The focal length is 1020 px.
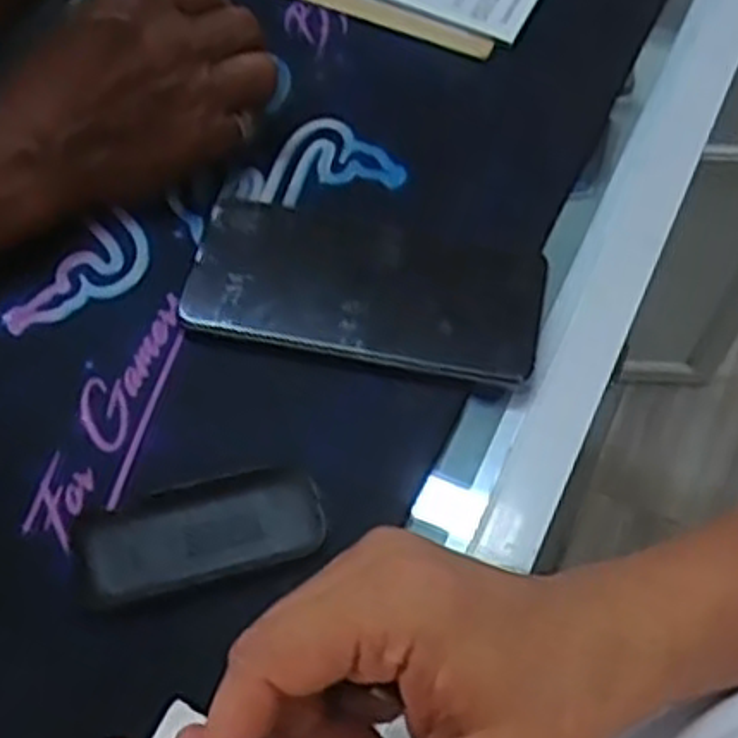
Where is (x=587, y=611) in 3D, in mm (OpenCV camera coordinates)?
(67, 75, 309)

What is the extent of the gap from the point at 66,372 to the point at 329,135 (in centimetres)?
19.0

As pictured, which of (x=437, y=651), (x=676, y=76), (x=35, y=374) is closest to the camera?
(x=437, y=651)

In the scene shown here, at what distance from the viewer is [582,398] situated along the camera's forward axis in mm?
470

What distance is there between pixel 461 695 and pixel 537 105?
0.382 m

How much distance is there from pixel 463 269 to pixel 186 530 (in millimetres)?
183

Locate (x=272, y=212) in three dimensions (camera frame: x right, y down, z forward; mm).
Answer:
(-48, -78, 512)

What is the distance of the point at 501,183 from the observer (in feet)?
1.753

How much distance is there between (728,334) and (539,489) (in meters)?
1.208

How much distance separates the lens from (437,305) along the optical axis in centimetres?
48.9

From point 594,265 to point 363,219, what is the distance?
0.118m

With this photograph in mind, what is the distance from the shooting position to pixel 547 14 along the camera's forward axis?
59.5 centimetres

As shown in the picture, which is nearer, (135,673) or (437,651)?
(437,651)

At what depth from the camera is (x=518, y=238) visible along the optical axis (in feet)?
1.685

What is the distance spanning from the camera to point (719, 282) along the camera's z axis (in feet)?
4.742

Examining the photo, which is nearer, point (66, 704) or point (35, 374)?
point (66, 704)

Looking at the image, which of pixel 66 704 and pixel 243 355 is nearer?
pixel 66 704

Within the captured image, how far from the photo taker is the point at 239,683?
0.924 ft

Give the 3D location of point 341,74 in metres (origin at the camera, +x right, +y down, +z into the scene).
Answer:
(-0.015, -0.166, 0.579)

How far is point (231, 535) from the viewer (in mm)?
435

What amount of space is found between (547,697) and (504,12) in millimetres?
434

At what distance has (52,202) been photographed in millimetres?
496

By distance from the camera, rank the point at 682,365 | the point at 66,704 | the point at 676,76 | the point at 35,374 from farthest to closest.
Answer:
1. the point at 682,365
2. the point at 676,76
3. the point at 35,374
4. the point at 66,704
